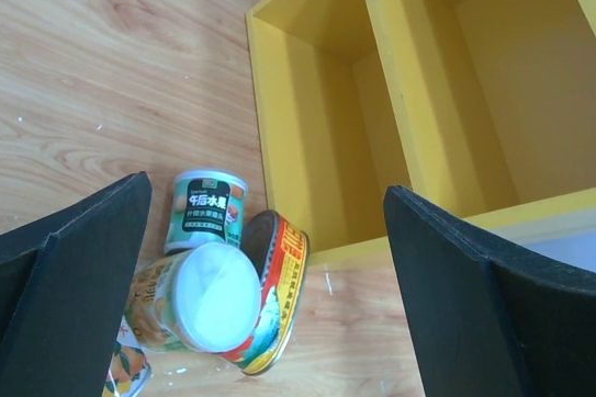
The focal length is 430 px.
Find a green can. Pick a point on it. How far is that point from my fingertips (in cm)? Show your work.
Where the fingertips would meet: pixel (265, 191), depth ≈ 14.9 cm
Green can: pixel (209, 194), depth ≈ 36.4 cm
Ahead = object depth − fingertip depth = 36.4 − 14.9 = 21.5 cm
Right of the fingertips ≈ -4.9 cm
Down from the fingertips ≈ 3.0 cm
Total distance = √(ahead² + right² + down²) = √(21.5² + (-4.9)² + 3.0²) = 22.3 cm
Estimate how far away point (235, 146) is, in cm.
49.2
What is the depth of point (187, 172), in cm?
37.9
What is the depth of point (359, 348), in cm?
51.7
